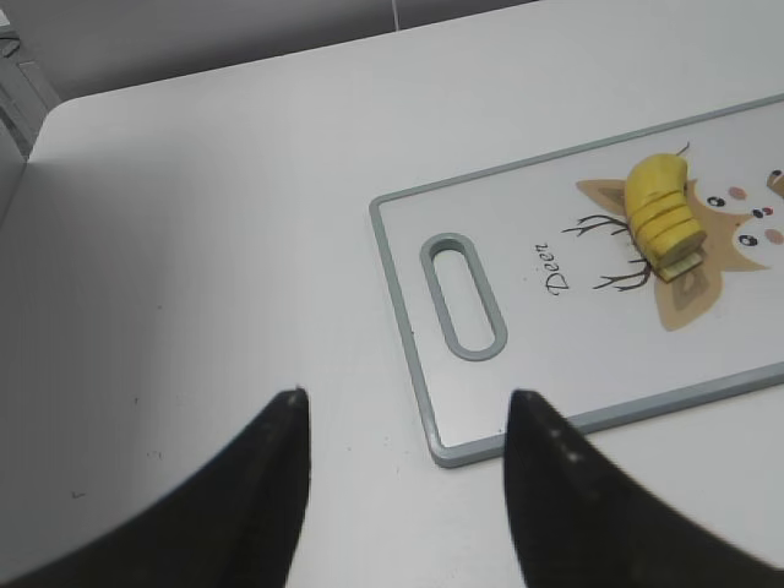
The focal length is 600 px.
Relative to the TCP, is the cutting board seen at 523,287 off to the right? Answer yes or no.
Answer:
Yes
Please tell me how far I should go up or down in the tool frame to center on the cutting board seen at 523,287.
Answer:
75 mm down
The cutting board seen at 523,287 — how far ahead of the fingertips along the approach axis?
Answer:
274 mm
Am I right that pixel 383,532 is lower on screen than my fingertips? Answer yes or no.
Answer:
Yes
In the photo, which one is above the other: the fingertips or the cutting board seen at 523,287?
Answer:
The cutting board seen at 523,287
